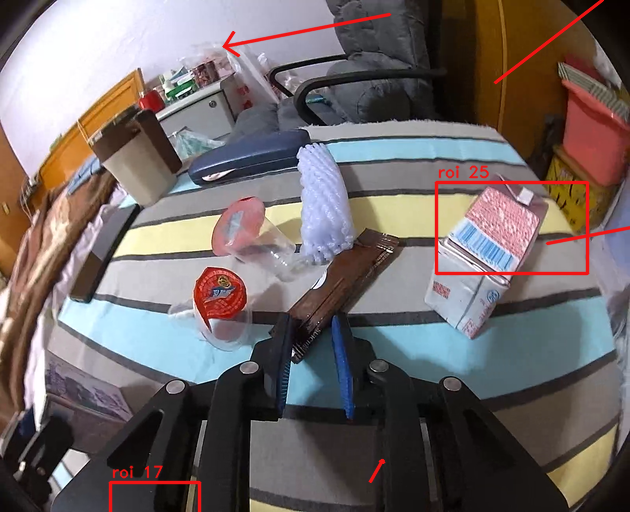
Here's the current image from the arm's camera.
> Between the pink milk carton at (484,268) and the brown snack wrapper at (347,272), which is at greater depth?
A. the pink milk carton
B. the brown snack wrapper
B.
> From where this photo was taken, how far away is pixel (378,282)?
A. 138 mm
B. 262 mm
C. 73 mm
A.
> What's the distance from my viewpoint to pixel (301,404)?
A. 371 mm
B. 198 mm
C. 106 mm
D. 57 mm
C.
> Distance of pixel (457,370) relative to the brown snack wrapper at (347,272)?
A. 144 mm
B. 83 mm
B.
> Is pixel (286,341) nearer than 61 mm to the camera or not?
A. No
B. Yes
A.
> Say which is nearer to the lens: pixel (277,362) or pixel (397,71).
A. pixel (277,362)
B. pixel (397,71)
A.
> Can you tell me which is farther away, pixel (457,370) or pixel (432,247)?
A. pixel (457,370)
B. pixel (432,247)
B.
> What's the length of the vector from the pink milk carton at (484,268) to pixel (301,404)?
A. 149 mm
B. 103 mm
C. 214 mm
B.
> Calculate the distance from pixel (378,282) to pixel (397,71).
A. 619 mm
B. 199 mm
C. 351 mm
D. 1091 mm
C.
